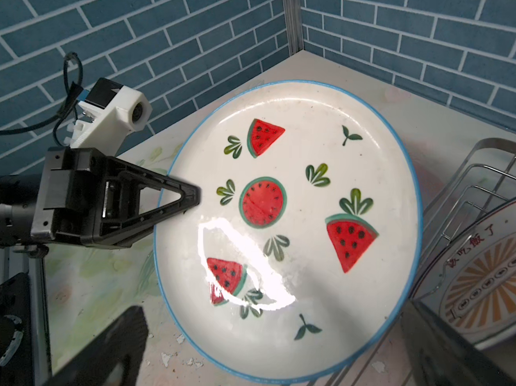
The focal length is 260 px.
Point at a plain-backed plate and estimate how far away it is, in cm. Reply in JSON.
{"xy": [296, 321], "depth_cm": 17.3}
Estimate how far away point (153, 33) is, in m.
0.558
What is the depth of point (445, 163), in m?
0.416
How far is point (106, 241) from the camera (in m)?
0.189
